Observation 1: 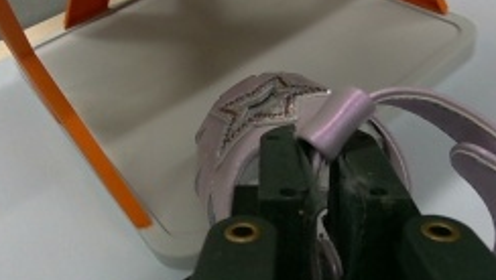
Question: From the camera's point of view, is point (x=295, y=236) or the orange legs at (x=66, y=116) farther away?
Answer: My answer is the orange legs at (x=66, y=116).

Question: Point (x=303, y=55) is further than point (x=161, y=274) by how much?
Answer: About 3.3 inches.

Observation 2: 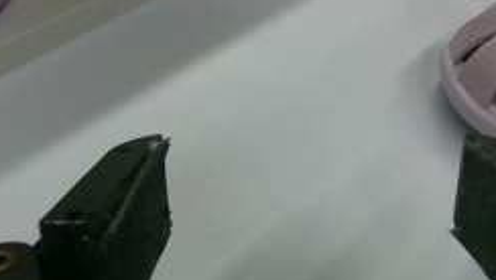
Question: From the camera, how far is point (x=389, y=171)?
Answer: About 6.1 inches from the camera.

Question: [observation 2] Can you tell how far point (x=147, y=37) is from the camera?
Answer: It's about 7.8 inches away.

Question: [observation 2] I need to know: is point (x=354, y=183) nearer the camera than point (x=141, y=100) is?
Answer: Yep.

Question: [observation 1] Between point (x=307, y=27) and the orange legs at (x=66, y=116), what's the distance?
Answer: 7.2 inches

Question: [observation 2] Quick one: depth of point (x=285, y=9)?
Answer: Somewhere near 8.3 inches.

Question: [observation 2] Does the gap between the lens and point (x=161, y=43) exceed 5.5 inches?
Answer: Yep.

